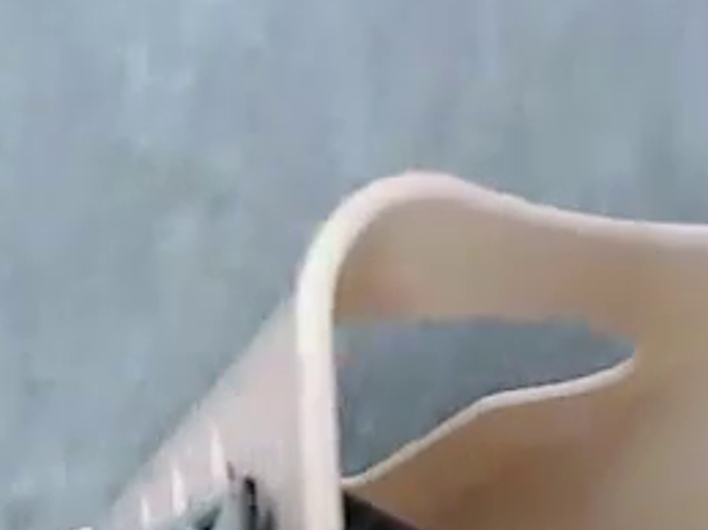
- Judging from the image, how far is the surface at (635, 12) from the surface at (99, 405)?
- 16.7 centimetres.
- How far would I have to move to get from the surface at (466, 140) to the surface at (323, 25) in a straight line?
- 4.6 centimetres.
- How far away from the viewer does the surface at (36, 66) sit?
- 30.2 centimetres.
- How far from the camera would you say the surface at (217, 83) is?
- 30.8 centimetres.
